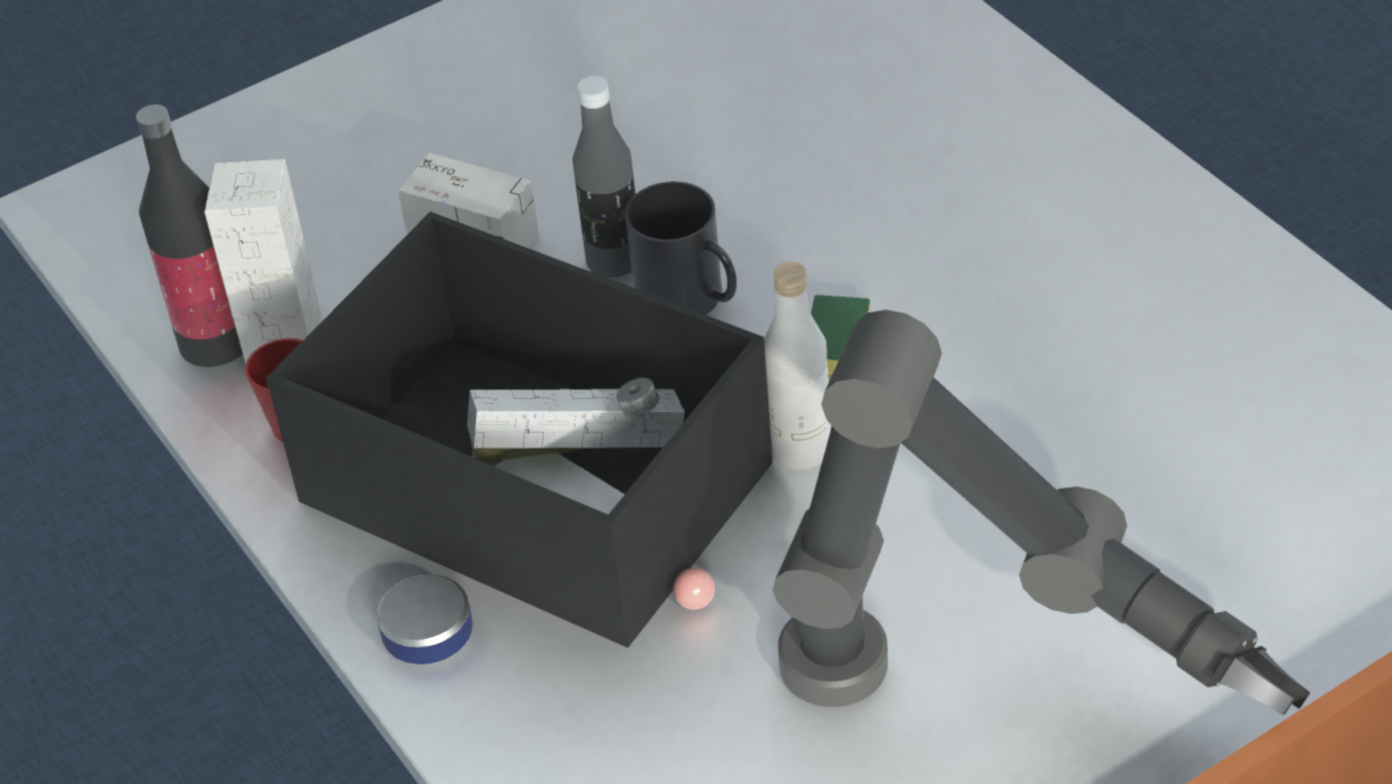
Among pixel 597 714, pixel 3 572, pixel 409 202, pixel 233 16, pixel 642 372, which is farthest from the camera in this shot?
pixel 233 16

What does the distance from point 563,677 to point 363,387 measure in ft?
1.254

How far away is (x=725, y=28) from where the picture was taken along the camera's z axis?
2.997 meters

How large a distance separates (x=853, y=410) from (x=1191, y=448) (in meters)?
0.584

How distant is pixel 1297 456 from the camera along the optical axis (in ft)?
8.111

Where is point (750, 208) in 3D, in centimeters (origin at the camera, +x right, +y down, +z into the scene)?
(5.8, -19.6, 277.5)

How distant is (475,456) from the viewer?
2.477 meters

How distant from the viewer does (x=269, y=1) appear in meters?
4.397

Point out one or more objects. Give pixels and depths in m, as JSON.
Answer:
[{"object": "mug", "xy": [677, 246], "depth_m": 2.584}]

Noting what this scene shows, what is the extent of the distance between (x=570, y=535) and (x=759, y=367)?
25.3 centimetres

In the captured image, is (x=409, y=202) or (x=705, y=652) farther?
(x=409, y=202)

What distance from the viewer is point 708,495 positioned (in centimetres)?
240.5

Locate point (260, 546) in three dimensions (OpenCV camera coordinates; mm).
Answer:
(-416, 147, 2482)

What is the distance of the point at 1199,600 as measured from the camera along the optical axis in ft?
7.147

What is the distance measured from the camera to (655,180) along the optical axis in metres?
2.817

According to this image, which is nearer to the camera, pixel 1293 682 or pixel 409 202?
pixel 1293 682

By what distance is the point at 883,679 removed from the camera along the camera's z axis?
2.311 metres

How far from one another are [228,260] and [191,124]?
442 mm
